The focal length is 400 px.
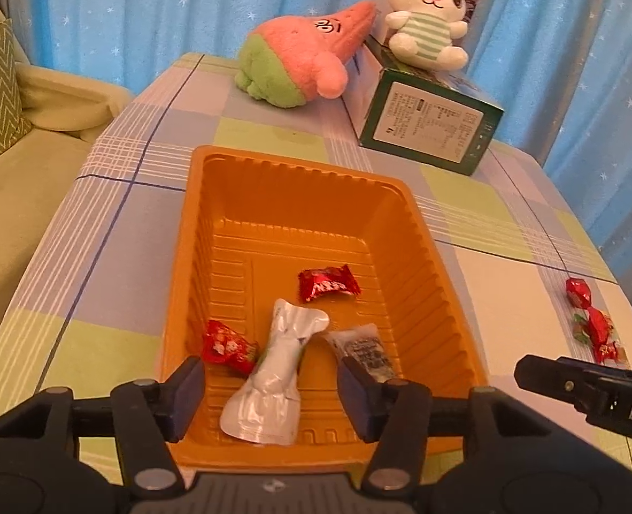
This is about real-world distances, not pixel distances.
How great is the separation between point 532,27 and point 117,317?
3.178 ft

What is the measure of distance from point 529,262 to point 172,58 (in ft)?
3.143

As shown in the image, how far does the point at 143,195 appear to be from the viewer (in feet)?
1.216

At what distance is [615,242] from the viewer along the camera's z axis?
3.169 feet

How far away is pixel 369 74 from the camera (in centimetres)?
54.5

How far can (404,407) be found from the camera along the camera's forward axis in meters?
0.089

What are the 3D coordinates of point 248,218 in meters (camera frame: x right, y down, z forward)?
(-0.064, -0.037, 0.380)

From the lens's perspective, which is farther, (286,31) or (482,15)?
(482,15)

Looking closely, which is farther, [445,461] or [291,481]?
[445,461]

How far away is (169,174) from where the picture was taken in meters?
0.401

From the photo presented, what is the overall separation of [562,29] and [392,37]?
20.38 inches

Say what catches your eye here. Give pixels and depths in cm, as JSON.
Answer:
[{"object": "orange tray", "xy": [436, 272], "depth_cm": 31.9}]

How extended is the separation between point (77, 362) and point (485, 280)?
420 millimetres

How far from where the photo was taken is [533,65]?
745mm

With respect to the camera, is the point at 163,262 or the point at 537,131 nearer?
the point at 163,262

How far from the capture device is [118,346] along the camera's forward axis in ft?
0.844

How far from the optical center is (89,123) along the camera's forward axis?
2.991 ft

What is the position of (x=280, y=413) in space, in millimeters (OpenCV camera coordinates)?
(-21, 98, 237)
